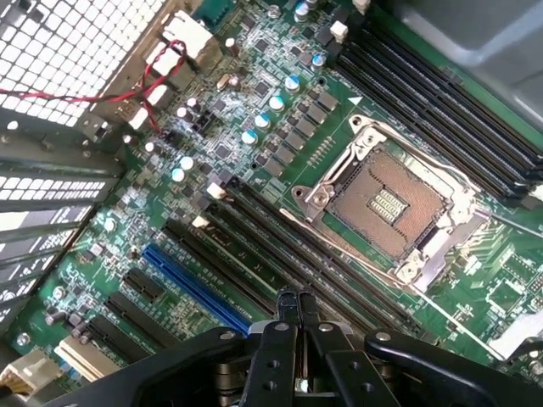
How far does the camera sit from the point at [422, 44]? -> 201 mm
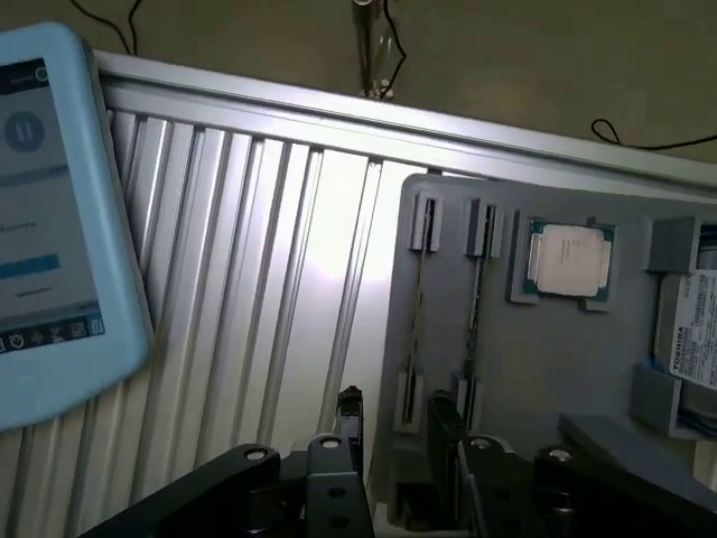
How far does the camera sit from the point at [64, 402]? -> 262 mm
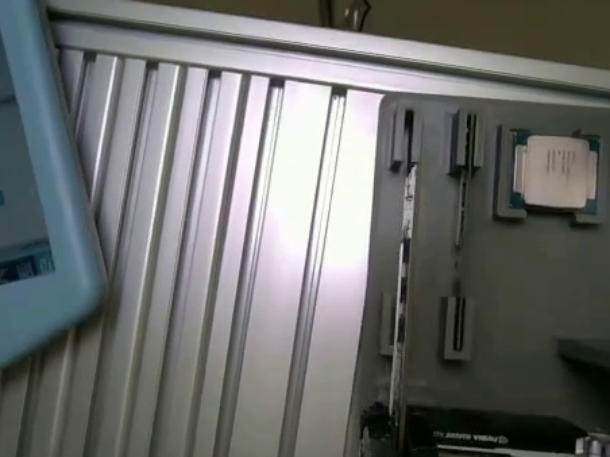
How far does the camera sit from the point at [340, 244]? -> 324 mm
